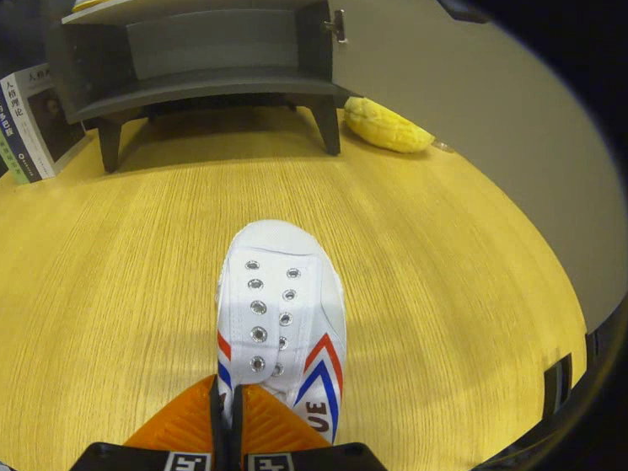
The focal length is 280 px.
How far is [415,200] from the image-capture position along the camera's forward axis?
312 millimetres

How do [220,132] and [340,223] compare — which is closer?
[340,223]

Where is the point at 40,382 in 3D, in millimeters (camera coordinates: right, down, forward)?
(-211, 133, 106)

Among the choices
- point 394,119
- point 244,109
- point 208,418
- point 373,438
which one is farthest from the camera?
point 244,109

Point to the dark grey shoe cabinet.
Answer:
(200, 50)

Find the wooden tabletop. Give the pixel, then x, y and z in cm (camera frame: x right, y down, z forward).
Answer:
(65, 294), at (-22.0, 5.5, 16.8)

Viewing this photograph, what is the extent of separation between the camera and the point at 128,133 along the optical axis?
0.405 m

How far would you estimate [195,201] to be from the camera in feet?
0.869

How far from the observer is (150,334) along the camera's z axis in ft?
0.530

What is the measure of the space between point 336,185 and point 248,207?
10.6 centimetres

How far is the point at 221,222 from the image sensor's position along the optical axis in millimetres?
246

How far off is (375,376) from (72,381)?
22.8cm

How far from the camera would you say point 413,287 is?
22.0cm

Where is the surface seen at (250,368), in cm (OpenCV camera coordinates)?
(-2.7, 7.2, 11.4)

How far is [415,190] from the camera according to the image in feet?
1.085

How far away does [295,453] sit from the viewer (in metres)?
0.059

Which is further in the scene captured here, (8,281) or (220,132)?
(220,132)

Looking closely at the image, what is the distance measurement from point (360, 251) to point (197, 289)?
14.1 centimetres

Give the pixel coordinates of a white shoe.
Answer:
(282, 311)

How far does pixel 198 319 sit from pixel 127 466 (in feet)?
0.474
